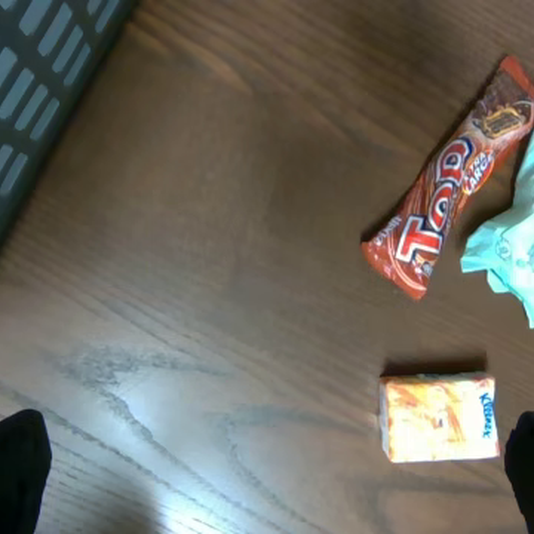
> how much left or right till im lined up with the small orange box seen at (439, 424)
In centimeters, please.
10.5 to the right
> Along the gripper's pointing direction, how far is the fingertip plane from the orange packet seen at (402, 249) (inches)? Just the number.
8.5
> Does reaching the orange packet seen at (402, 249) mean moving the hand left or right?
right
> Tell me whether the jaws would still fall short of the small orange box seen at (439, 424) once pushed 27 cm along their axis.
no
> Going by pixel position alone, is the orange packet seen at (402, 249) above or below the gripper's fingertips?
above
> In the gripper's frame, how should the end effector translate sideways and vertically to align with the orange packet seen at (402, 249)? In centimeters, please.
8.2 to the right, 5.5 down
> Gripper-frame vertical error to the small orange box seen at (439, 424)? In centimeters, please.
15.3 down
